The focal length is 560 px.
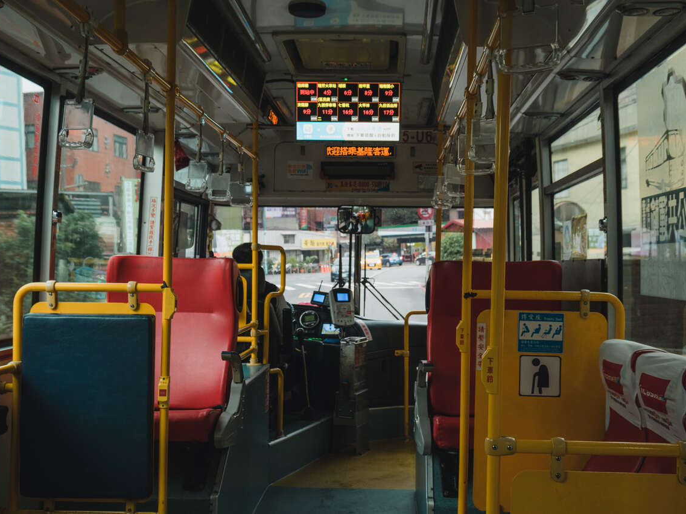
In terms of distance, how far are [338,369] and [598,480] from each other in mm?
3441

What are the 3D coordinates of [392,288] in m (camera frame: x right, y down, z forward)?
(0.48, 0.31, 5.34)

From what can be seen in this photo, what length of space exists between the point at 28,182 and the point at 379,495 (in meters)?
2.88

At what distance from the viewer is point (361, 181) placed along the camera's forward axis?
5.76 m

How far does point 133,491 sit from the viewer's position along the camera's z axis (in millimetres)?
2292

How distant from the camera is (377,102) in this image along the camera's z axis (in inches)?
167

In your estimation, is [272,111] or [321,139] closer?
[321,139]

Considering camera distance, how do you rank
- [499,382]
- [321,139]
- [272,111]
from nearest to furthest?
1. [499,382]
2. [321,139]
3. [272,111]

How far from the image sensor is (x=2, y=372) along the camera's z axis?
2.17m

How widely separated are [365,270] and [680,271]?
123 inches

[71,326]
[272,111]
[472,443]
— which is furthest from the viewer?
[272,111]

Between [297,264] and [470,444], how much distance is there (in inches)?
117

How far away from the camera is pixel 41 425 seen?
7.49ft

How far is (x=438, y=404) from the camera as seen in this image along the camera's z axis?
10.1ft

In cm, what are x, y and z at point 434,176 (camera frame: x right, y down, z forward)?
(95, -83, 575)

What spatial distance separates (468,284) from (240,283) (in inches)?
68.3

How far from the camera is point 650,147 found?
292 centimetres

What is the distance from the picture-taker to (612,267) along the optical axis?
131 inches

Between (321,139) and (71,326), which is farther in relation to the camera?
(321,139)

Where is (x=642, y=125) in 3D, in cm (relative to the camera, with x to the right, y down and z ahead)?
(165, -72, 302)

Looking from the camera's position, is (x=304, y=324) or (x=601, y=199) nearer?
(x=601, y=199)

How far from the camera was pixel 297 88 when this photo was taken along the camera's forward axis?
424 centimetres

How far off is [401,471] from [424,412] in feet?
4.75
